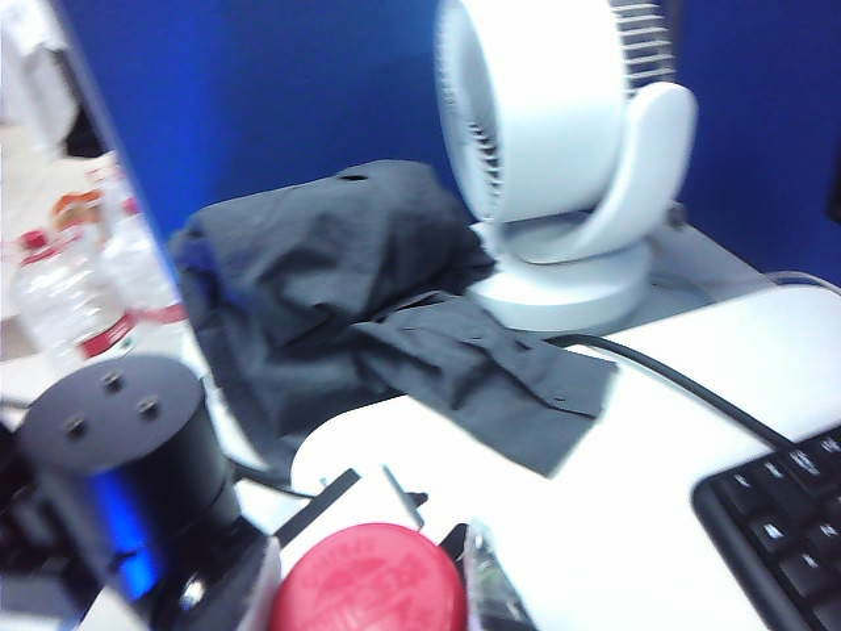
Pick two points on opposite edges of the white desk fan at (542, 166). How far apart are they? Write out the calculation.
True span ~ 21.0 cm
Edges: (452, 166), (685, 166)
Span in the image = 685 - 452 = 233 px
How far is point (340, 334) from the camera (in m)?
0.466
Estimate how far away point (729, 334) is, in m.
0.475
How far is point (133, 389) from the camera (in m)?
0.223
